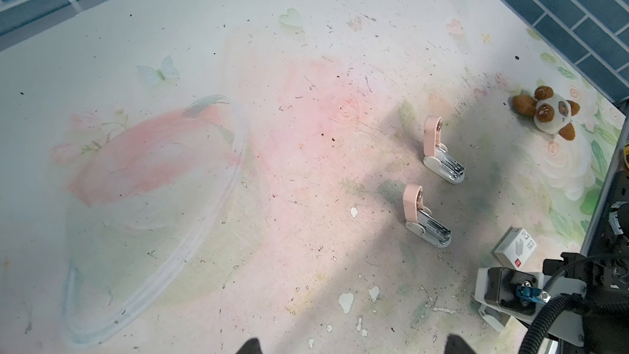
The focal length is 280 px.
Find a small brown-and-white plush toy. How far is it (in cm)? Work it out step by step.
Position in the image: (552, 111)
Edges: (538, 127), (557, 94)
Size in pixels = sqrt((557 - 538)**2 + (127 - 94)**2) = 38 px
Physical size ~ 6.4 cm
Distance from the camera = focal length * physical size / size in pixels = 280 * 6.4 / 38 = 47.2 cm
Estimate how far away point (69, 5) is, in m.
0.351
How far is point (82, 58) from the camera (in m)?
0.321
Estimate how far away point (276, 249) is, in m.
0.314
